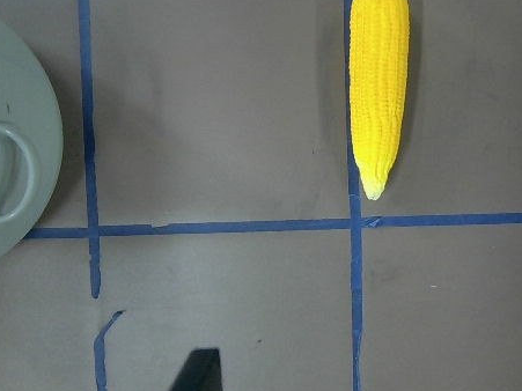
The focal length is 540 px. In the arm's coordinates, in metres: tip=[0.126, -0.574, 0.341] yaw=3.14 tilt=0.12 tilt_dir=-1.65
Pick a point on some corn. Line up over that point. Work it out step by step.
Corn: pixel (379, 17)
Where the gripper would land: (355, 232)
Gap right in the picture ≈ 0.023 m
Gap up in the picture ≈ 0.183 m
Picture right, in the arm's axes = (cos(yaw), sin(yaw)) = (cos(3.14), sin(3.14)) = (-1.000, 0.002)
Picture up, in the arm's axes = (-sin(yaw), cos(yaw)) = (-0.002, -1.000)
Move = gap right · picture right + gap up · picture up = 0.023 · (-1.000, 0.002) + 0.183 · (-0.002, -1.000) = (-0.023, -0.183) m
New position = tip + move = (0.126, -0.574) + (-0.023, -0.183) = (0.103, -0.757) m
Length of the move = √((-0.023)² + (-0.183)²) = 0.184 m
Lined up already (within 0.02 m)? 0.184 ≥ 0.02, so no
